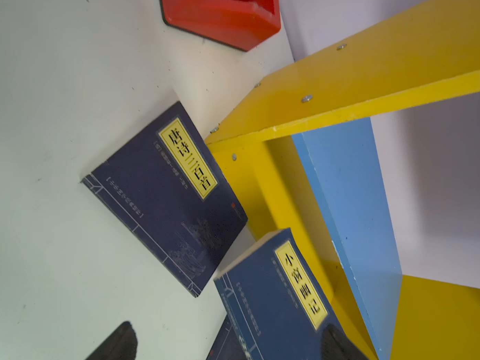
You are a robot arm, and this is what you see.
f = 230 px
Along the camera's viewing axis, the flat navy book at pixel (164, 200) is 27.2 cm out.
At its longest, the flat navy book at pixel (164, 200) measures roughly 19.2 cm.
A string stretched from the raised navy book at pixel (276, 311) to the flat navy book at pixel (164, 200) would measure 16.3 cm.
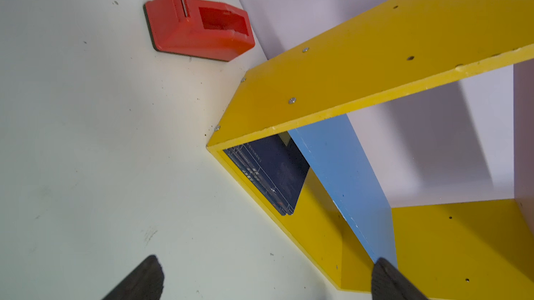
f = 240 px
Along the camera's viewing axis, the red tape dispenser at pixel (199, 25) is 32.2 cm out.
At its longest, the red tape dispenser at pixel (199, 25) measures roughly 15.8 cm.
